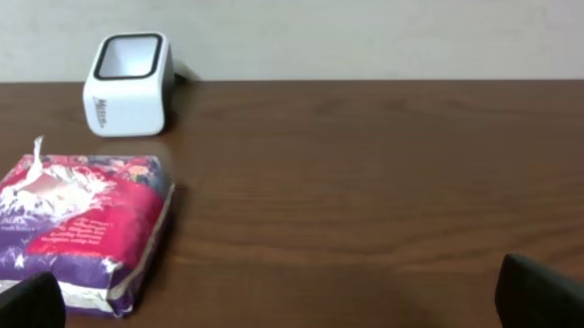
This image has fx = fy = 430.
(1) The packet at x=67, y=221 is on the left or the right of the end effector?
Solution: Hmm, left.
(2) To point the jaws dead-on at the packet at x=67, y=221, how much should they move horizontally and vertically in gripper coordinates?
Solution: You'd move 134 millimeters left and 92 millimeters down.
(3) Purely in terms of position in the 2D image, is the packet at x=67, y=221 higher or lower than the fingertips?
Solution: The packet at x=67, y=221 is higher in the 2D image.
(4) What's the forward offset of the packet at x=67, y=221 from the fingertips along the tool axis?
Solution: Close to 165 millimeters.
